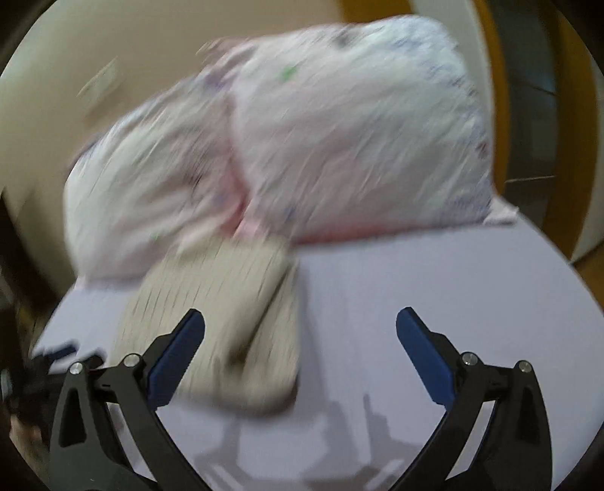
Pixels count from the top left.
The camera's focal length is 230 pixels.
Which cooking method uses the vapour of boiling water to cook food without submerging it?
Steaming
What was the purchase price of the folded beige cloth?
The photo does not allow me to tell what the cloth cost.
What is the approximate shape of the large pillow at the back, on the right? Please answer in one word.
Rectangular
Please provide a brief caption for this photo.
Gripper facing a cloth and pillows
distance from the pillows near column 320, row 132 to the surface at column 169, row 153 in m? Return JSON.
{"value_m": 0.254}
